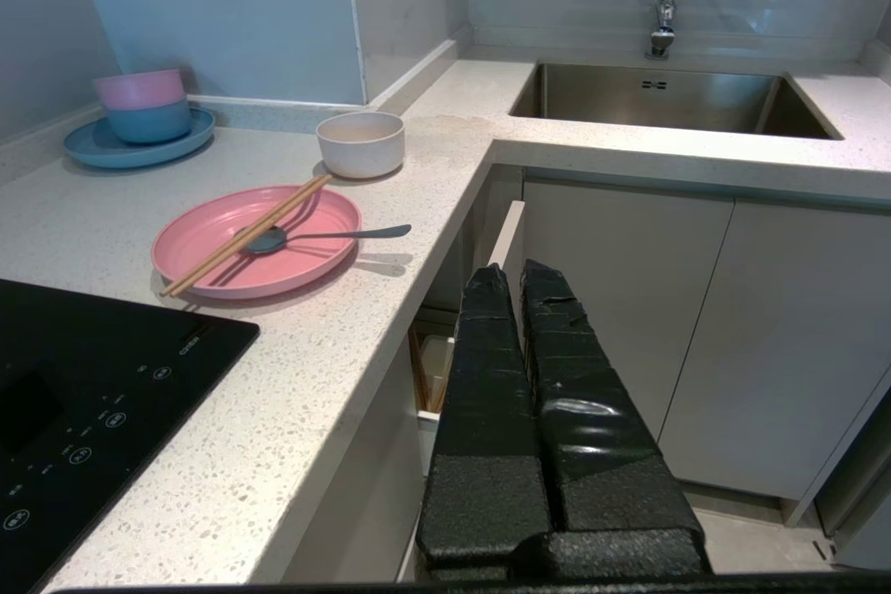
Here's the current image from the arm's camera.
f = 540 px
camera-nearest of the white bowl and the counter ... The counter.
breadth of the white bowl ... 4 inches.
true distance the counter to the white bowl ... 15 inches.
